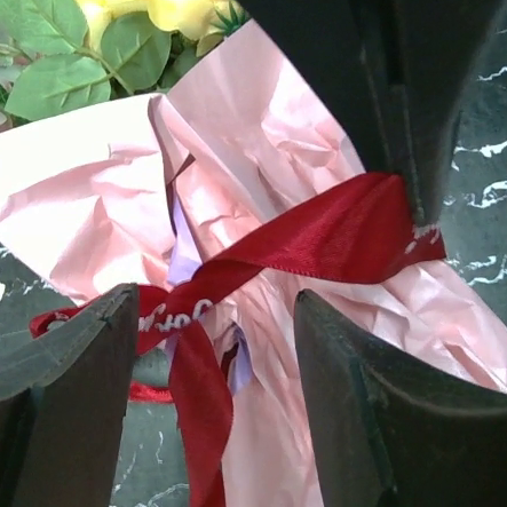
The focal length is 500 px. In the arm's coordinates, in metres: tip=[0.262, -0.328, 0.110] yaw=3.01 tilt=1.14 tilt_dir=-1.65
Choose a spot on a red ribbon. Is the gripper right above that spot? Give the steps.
Red ribbon: at (343, 238)
Where the gripper would land: (214, 295)
Error right in the picture ~ 0.034 m
Error up in the picture ~ 0.008 m
Picture right, in the arm's axes = (cos(yaw), sin(yaw)) = (cos(3.01), sin(3.01)) = (-0.991, 0.131)
Picture up, in the arm's axes = (-sin(yaw), cos(yaw)) = (-0.131, -0.991)
Move = error right * picture right + error up * picture up = 0.034 * (-0.991, 0.131) + 0.008 * (-0.131, -0.991) = (-0.035, -0.003) m
New position = tip + move = (0.262, -0.328) + (-0.035, -0.003) = (0.227, -0.331) m
Length of the move = sqrt((-0.035)**2 + (-0.003)**2) = 0.035 m
Lined up (within 0.02 m)? 0.035 >= 0.02, so no
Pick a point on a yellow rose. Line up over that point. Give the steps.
Yellow rose: at (185, 2)
Where the gripper would land: (214, 295)
Error right in the picture ~ -0.016 m
Error up in the picture ~ 0.125 m
Picture right, in the arm's axes = (cos(yaw), sin(yaw)) = (cos(3.01), sin(3.01)) = (-0.991, 0.131)
Picture up, in the arm's axes = (-sin(yaw), cos(yaw)) = (-0.131, -0.991)
Move = error right * picture right + error up * picture up = -0.016 * (-0.991, 0.131) + 0.125 * (-0.131, -0.991) = (-0.001, -0.126) m
New position = tip + move = (0.262, -0.328) + (-0.001, -0.126) = (0.261, -0.454) m
Length of the move = sqrt((-0.001)**2 + (-0.126)**2) = 0.126 m
Lined up before the move (within 0.02 m)? 0.126 >= 0.02, so no
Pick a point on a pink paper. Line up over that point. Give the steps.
Pink paper: at (61, 183)
Where the gripper would land: (214, 295)
Error right in the picture ~ -0.065 m
Error up in the picture ~ 0.049 m
Picture right, in the arm's axes = (cos(yaw), sin(yaw)) = (cos(3.01), sin(3.01)) = (-0.991, 0.131)
Picture up, in the arm's axes = (-sin(yaw), cos(yaw)) = (-0.131, -0.991)
Move = error right * picture right + error up * picture up = -0.065 * (-0.991, 0.131) + 0.049 * (-0.131, -0.991) = (0.058, -0.057) m
New position = tip + move = (0.262, -0.328) + (0.058, -0.057) = (0.320, -0.385) m
Length of the move = sqrt(0.058**2 + (-0.057)**2) = 0.081 m
Lined up before the move (within 0.02 m)? 0.081 >= 0.02, so no
